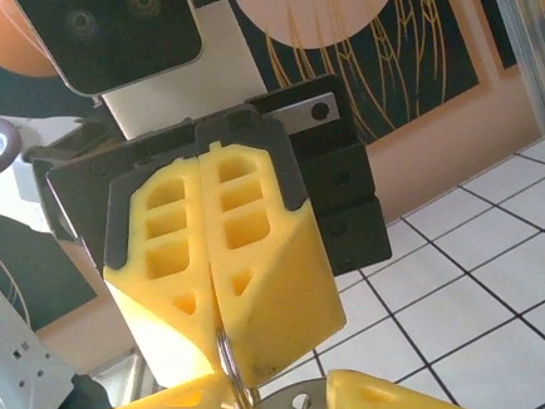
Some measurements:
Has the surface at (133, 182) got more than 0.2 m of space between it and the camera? No
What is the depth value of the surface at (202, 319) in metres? 0.098
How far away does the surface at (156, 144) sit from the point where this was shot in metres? 0.157
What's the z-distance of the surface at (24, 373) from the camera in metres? 0.446
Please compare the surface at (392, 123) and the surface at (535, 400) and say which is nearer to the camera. surface at (535, 400)
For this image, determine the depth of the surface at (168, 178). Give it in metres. 0.135
